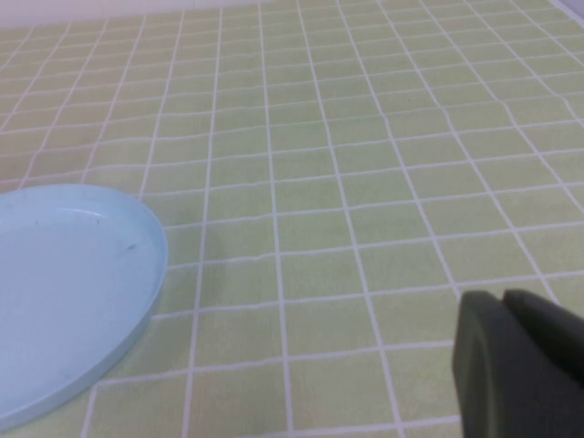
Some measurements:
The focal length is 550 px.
pixel 330,417 range from camera (mm) ... 266
pixel 357,43 ↔ the blue plate at 64,292 distance (mm) ... 414
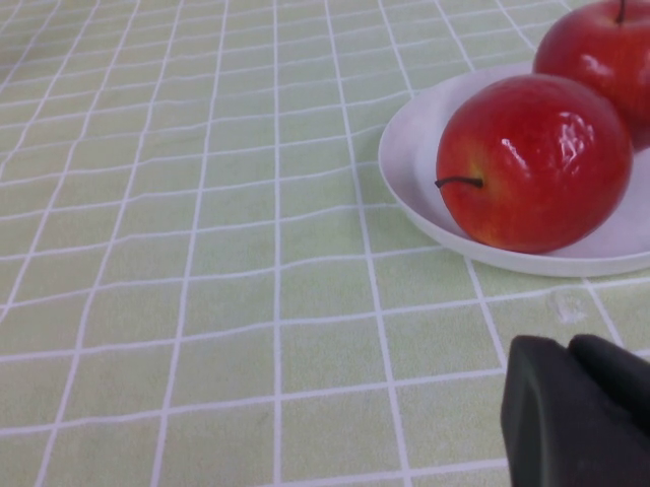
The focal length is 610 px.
pixel 613,83 range from camera (mm) ... 288
pixel 339,328 ↔ the white plate at 416,172 distance (mm) ... 120
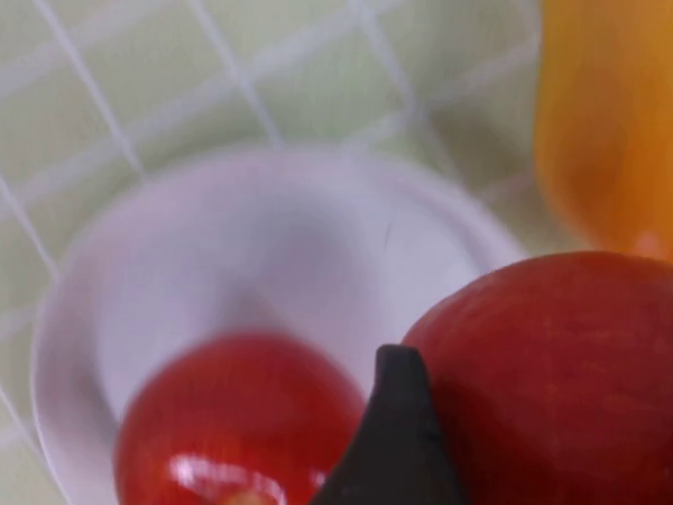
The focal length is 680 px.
pixel 228,494 range from camera (mm) ... 194
the plate at 277,237 ↔ the held apple at 568,384 distance (mm) ... 164
